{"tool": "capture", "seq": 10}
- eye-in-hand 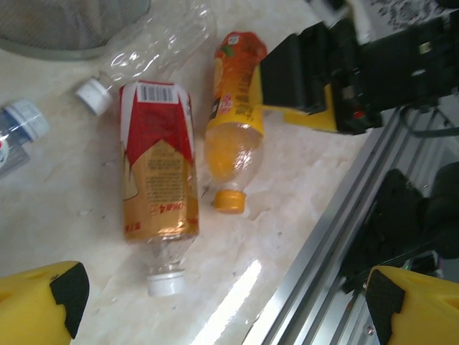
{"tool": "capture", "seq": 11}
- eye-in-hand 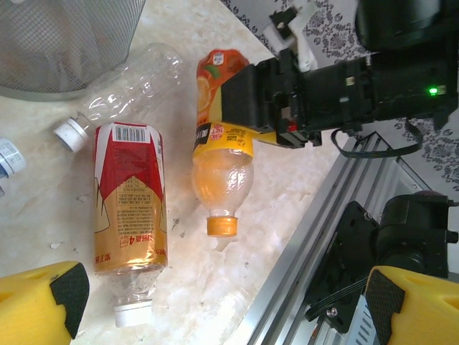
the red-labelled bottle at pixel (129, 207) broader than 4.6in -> No.
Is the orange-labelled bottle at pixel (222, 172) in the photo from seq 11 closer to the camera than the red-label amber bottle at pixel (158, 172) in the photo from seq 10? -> No.
